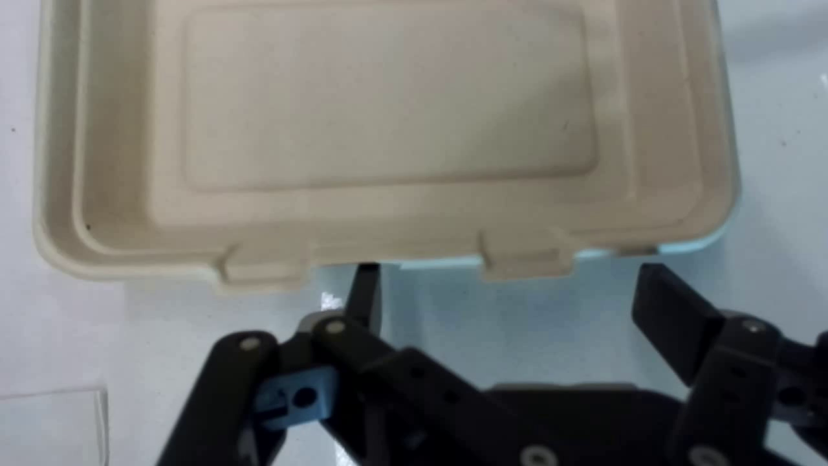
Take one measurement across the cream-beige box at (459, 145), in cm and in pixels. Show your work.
Real size ≈ 25.1 cm
Opposite edges: (36, 145), (735, 145)
Size in pixels = 735 - 36 = 699 px
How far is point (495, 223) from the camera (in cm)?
20.2
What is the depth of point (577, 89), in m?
0.210
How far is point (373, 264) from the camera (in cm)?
15.4
